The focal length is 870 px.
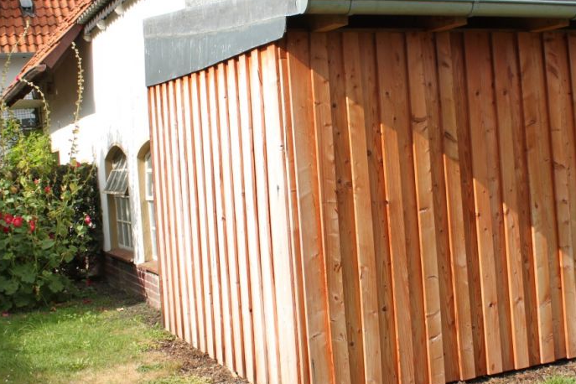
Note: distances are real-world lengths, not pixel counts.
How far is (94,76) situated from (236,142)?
619cm

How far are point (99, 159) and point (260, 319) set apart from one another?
6644mm

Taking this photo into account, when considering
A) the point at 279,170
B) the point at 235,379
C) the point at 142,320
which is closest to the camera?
the point at 279,170

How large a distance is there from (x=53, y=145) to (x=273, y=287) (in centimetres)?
1002

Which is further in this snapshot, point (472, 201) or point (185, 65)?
point (185, 65)

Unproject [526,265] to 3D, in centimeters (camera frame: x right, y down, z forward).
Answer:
(171, 53, 625)

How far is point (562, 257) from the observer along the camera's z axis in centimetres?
640

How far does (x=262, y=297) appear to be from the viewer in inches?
240

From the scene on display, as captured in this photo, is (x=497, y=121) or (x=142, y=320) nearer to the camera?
(x=497, y=121)

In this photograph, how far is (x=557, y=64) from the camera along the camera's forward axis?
21.3ft

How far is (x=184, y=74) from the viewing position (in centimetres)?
729

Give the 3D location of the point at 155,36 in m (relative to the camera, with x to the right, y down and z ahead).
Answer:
(-1.20, -1.41, 7.88)

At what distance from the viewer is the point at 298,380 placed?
5.65 metres

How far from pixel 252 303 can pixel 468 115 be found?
203 centimetres

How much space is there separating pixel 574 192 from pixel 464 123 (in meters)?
1.12

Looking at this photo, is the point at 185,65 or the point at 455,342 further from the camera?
the point at 185,65

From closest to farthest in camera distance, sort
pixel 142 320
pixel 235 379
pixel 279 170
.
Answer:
pixel 279 170, pixel 235 379, pixel 142 320

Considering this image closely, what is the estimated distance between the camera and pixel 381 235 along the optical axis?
5733 millimetres

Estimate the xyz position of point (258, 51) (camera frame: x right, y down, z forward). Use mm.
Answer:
(-195, -936, 5777)

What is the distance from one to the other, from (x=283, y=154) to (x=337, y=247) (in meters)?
0.69

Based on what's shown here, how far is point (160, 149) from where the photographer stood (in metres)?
8.35

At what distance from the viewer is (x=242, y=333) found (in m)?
6.55

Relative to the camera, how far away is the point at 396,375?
5.76 m
